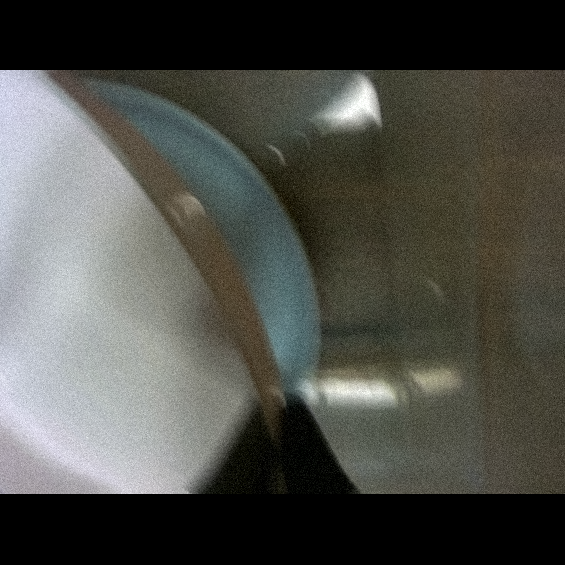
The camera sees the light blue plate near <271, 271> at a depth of 7 in.
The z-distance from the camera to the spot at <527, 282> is 7 in.
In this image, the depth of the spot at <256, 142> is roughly 7 in.
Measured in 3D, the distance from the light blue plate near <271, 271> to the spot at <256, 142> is 2 in.
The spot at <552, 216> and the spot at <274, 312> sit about 5 in from each other.
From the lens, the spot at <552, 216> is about 6 in away.
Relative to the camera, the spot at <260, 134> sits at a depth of 7 in.
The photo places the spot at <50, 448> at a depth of 5 in.
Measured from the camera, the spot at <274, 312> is 7 in away.
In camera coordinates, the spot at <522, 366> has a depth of 7 in.
